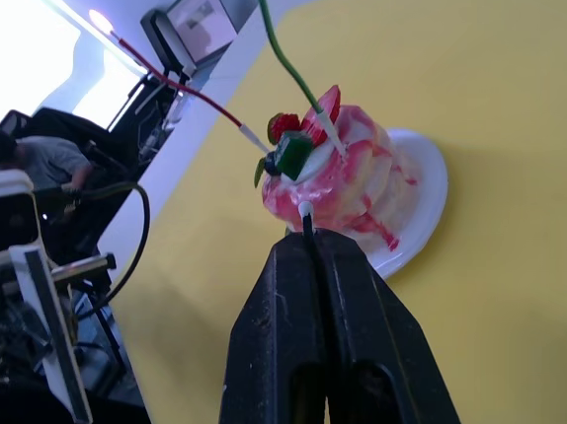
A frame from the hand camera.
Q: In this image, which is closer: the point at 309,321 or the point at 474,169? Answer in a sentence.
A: Of the point at 309,321 and the point at 474,169, the lower depth value goes to the point at 309,321.
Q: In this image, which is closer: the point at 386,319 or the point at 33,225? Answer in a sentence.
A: Of the point at 386,319 and the point at 33,225, the lower depth value goes to the point at 386,319.
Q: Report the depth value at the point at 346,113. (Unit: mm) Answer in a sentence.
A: The depth of the point at 346,113 is 214 mm.
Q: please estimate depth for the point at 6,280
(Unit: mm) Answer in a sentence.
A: The z-distance from the camera to the point at 6,280 is 220 mm.
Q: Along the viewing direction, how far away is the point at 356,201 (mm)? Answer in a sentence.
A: The depth of the point at 356,201 is 210 mm.
